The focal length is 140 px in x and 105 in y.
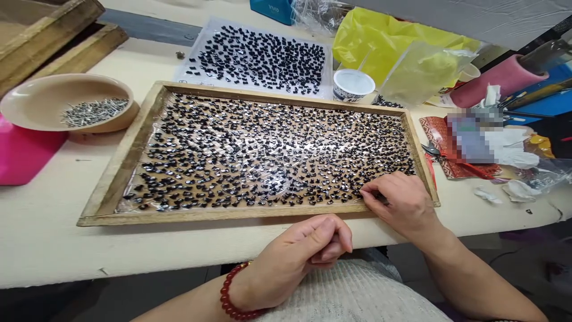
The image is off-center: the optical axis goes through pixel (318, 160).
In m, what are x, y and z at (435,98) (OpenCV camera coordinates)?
(0.331, -0.231, 0.399)

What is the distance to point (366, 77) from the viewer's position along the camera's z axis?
0.29 m

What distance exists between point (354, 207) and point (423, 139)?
0.28 metres

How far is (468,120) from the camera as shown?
0.35 meters

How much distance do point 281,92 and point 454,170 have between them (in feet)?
1.38

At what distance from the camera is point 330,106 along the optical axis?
0.28 meters

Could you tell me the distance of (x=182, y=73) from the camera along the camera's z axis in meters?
0.26

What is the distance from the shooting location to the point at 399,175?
206 millimetres

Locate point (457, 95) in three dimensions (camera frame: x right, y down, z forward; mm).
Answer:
(404, -251, 412)

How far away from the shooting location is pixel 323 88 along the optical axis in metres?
0.32

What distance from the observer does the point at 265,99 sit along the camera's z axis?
25.7 centimetres

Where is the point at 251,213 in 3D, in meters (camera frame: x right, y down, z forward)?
(-0.087, 0.091, 0.184)

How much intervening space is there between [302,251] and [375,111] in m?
0.34

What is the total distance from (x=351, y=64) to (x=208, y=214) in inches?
18.39

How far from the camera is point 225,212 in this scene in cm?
17.9

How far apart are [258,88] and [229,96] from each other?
0.212 feet

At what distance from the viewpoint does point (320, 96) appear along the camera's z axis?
0.999ft

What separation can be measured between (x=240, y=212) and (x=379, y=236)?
0.714ft
